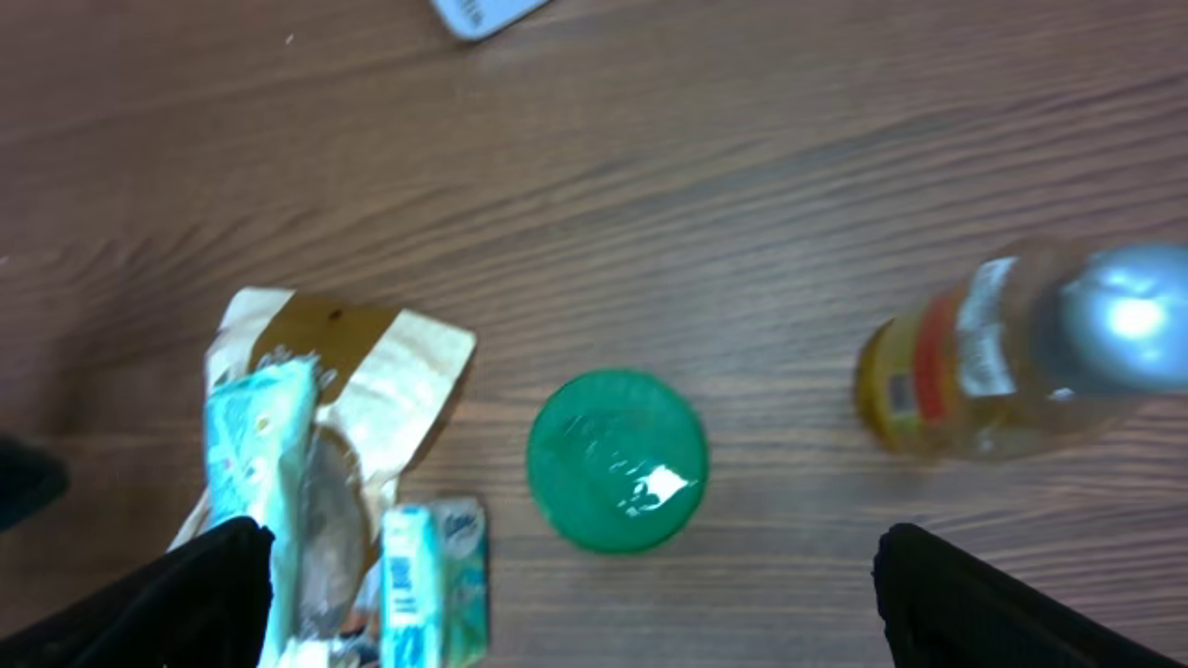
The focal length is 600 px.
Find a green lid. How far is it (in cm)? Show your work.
Location: (617, 442)
Endpoints: (618, 370), (618, 552)
Apparent size = 552 − 370 = 182 px
Real size ≈ 6.2 cm
Depth = focal length × real size ÷ apparent size = 600 × 6.2 ÷ 182 = 20.4 cm
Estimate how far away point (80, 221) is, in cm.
38.7
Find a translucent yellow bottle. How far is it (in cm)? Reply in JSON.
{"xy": [1029, 359], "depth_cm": 14.1}
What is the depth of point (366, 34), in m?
0.372
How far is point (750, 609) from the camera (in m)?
0.270
